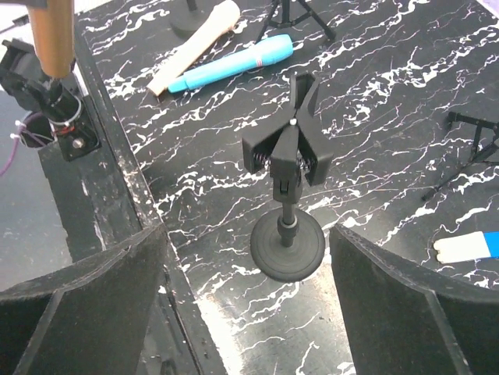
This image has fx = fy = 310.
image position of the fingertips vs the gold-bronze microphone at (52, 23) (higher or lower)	lower
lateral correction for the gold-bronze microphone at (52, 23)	left
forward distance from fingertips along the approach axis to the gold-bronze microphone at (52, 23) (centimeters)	17.5
